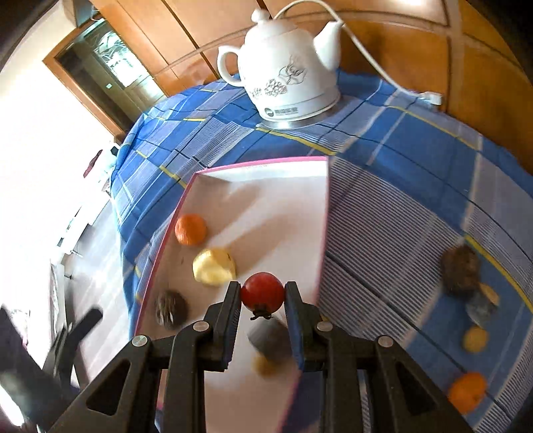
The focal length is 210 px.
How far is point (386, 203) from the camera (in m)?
0.180
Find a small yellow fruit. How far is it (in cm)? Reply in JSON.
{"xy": [213, 266], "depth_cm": 19.2}
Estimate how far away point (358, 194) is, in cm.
19.6
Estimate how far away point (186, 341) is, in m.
0.068
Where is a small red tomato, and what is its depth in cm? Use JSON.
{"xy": [262, 292], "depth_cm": 10.4}
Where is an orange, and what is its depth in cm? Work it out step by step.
Location: (191, 229)
Edge pixels: (190, 214), (190, 245)
Span in the image = 245 - 214 = 31 px
Actual span ≈ 3.6 cm
Depth = focal length * actual span / span in the image = 210 * 3.6 / 31 = 24.4 cm
